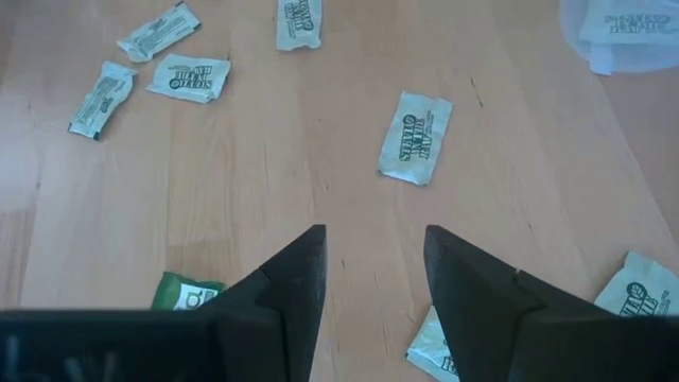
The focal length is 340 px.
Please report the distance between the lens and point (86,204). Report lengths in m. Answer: 0.227 metres.
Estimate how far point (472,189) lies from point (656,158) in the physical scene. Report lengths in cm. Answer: 10.5 centimetres.
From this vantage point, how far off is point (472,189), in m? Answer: 0.201 metres.
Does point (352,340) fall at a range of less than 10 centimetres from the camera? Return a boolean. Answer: False
